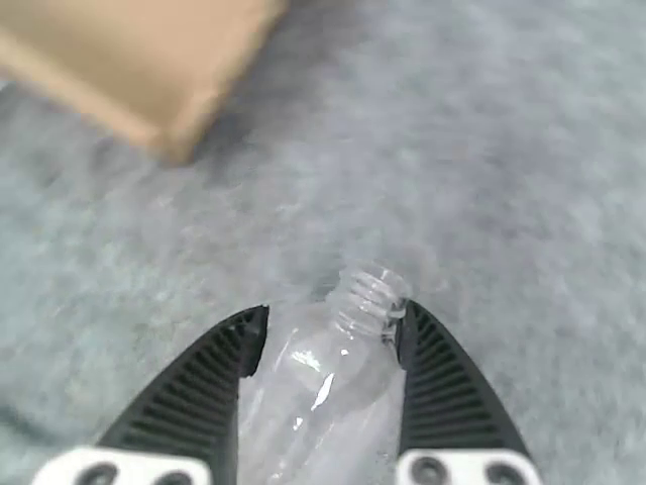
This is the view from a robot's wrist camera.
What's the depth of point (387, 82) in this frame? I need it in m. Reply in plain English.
Measured from the camera, point (387, 82) is 0.183 m away.

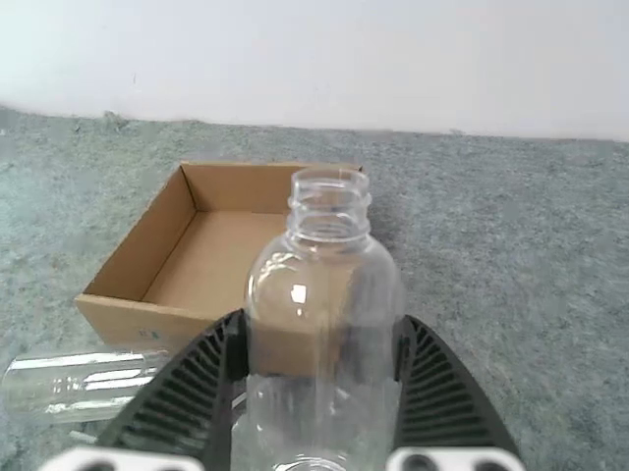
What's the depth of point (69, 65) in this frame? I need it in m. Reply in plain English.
Measured from the camera, point (69, 65) is 0.519 m away.

